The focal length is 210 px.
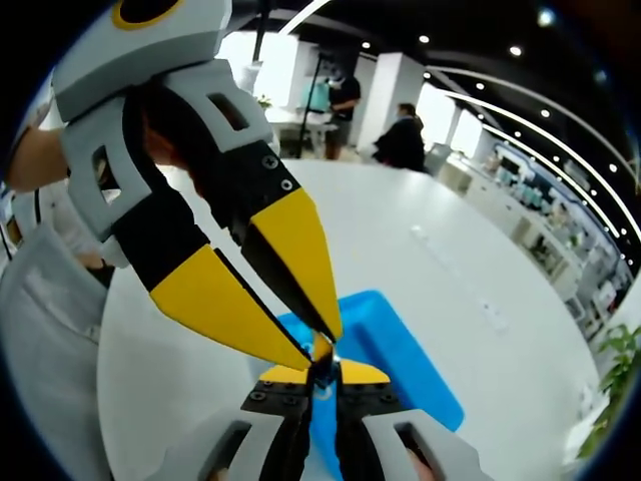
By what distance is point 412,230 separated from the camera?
461 mm

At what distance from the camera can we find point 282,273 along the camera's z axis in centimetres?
6.7

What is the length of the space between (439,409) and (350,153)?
148.94 inches

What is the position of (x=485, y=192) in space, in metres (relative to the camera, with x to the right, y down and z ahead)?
(1.809, -0.693, 1.793)

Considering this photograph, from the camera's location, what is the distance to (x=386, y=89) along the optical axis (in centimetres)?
260.1

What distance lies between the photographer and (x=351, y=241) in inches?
15.02

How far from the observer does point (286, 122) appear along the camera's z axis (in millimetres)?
1634

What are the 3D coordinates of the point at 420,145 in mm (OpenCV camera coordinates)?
(795, -897, 1451)

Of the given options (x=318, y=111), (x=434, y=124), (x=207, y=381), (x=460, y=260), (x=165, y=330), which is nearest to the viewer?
(x=207, y=381)

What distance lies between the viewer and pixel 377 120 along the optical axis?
3027 millimetres

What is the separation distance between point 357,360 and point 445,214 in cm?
57.8

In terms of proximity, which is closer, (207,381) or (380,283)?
(207,381)

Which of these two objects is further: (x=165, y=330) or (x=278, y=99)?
(x=278, y=99)

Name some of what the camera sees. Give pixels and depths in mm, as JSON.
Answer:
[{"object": "white table", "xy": [402, 242], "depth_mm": 413}]

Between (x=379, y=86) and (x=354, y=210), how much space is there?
3.654 m

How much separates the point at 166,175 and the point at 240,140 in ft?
2.096

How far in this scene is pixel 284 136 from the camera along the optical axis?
226.0 centimetres

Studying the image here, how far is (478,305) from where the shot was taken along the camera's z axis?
0.313 m
